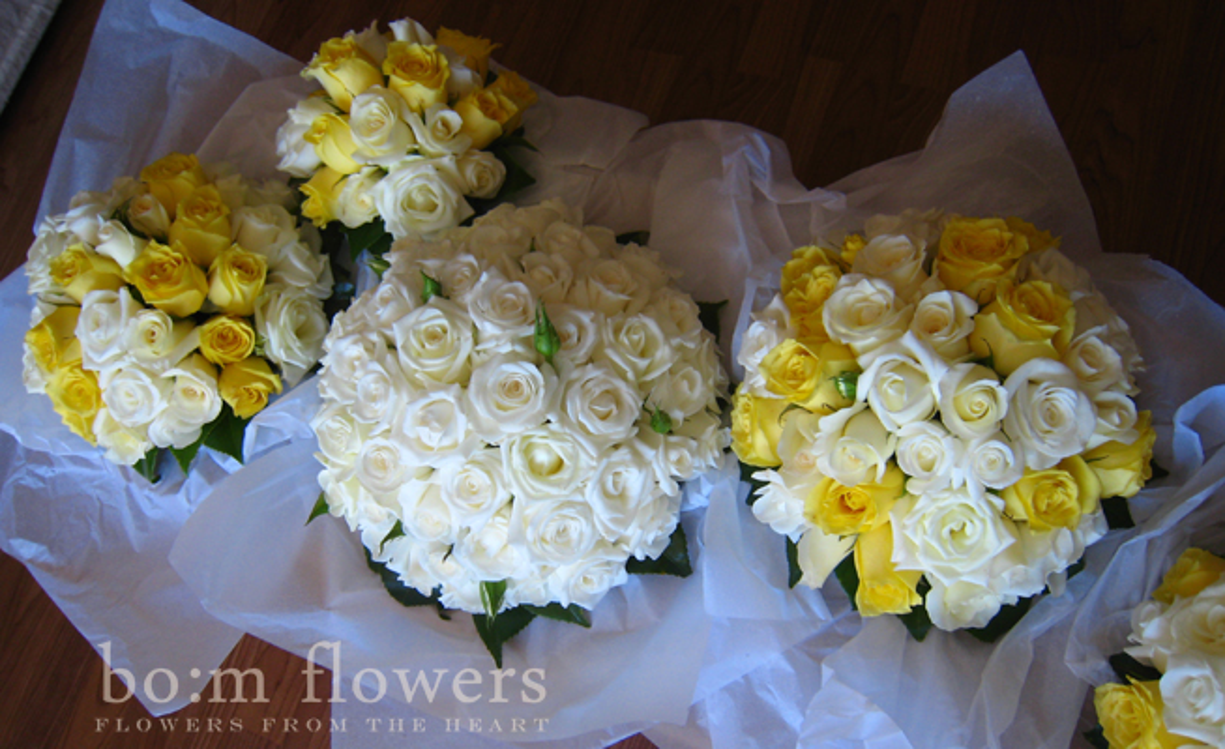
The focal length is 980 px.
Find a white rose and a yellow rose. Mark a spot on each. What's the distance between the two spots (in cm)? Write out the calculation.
White rose: at (950, 536), depth ~ 60.5 cm
Yellow rose: at (1055, 495), depth ~ 59.5 cm
Gap in the image plane ~ 6.6 cm
Depth gap = 60.5 - 59.5 = 1.0 cm
Distance = sqrt(gap in the image plane**2 + depth gap**2) = sqrt(6.6**2 + 1.0**2) = 6.7 cm
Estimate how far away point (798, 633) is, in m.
0.72
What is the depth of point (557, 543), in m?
0.64
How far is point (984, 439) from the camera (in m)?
0.58
